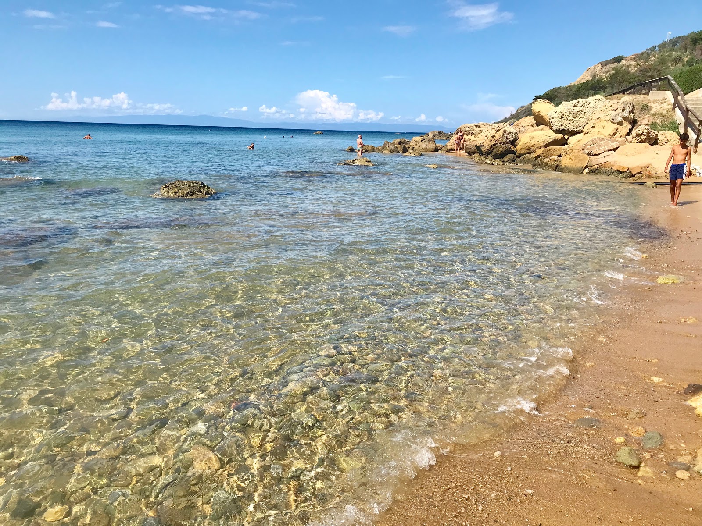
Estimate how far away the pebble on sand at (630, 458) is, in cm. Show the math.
Opposite edges: (616, 458), (640, 458)
Actual span ≈ 19.6 cm
Apparent span = 640 - 616 = 24 px
Focal length ≈ 420 px
Distance from the camera = focal length × actual span / apparent span = 420 × 19.6 / 24 = 343.0 cm
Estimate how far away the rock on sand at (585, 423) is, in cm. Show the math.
Opposite edges: (574, 421), (600, 423)
Actual span ≈ 23.7 cm
Apparent span = √((600 - 574)² + (423 - 421)²) = 26 px
Distance from the camera = focal length × actual span / apparent span = 420 × 23.7 / 26 = 382.8 cm
